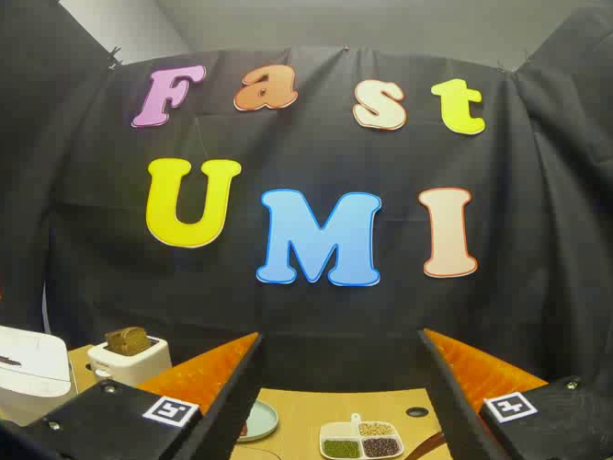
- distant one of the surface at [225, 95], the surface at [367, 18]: the surface at [367, 18]
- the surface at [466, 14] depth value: 1.29 metres
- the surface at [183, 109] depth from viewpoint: 0.95 metres
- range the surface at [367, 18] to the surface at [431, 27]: 0.49 metres
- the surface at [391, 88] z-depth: 0.97 metres
